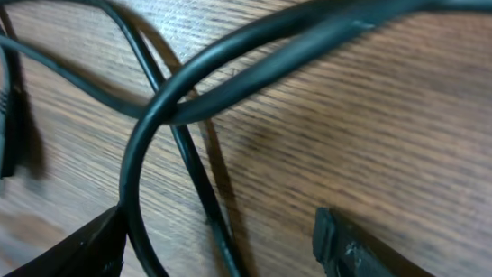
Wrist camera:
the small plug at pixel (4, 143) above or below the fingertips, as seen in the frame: above
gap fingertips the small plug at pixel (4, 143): 5 in
